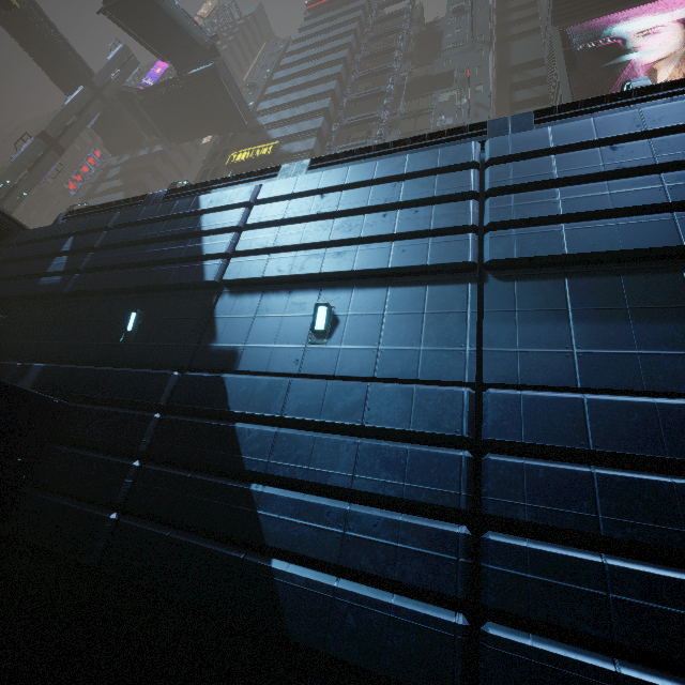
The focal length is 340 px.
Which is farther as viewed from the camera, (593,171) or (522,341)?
(593,171)

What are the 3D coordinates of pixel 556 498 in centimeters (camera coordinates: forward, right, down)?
(416, 259, 189)

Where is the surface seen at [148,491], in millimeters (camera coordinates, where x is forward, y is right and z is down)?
(6141, -3483, 2677)

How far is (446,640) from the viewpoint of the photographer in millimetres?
3867

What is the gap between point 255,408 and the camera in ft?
20.5

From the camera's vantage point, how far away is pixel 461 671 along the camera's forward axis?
3.71m

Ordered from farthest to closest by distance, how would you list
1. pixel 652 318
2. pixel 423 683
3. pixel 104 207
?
pixel 104 207
pixel 652 318
pixel 423 683

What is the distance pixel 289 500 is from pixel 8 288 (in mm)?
13838

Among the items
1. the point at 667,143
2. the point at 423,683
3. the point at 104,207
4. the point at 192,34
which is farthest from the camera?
the point at 192,34

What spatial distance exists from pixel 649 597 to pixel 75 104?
52.6m

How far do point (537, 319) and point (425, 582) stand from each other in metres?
4.15

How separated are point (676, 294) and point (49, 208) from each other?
76902mm

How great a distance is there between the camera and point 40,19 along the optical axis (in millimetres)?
34312

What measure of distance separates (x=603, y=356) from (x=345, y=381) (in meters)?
3.88

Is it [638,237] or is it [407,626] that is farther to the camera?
[638,237]

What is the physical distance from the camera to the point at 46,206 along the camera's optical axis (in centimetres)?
5656

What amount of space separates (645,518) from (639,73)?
192ft

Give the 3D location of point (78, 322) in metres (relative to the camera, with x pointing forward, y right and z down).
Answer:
(9.99, -7.70, -0.58)

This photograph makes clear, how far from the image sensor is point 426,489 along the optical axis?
4.67m

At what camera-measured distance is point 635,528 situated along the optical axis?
150 inches

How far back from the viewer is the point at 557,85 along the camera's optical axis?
2569 centimetres

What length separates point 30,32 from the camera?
35.1m

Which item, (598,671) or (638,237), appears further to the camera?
(638,237)
